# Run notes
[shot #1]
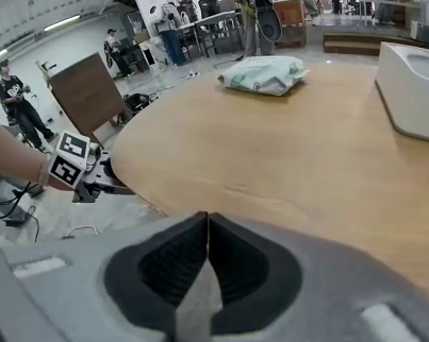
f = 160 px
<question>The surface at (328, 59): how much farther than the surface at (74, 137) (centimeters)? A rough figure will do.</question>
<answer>116cm</answer>
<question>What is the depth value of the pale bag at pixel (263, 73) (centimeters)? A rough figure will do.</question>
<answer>27cm</answer>
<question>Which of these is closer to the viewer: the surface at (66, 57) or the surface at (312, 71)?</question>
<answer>The surface at (312, 71)</answer>
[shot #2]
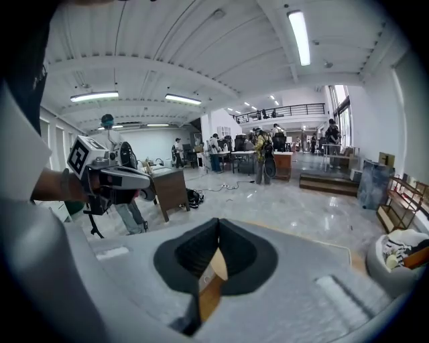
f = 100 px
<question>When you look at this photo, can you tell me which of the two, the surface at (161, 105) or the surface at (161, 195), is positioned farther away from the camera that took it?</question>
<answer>The surface at (161, 105)</answer>
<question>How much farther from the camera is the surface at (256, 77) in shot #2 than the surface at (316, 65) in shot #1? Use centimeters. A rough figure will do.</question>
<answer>186cm</answer>
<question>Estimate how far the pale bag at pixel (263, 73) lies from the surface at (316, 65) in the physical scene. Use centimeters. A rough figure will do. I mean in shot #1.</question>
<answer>21cm</answer>
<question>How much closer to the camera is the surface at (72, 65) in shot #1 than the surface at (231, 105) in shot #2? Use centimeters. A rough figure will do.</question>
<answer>277cm</answer>
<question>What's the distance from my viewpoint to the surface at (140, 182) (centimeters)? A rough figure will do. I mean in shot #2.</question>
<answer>17cm</answer>
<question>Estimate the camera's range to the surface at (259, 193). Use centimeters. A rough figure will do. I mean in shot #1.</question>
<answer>17cm</answer>
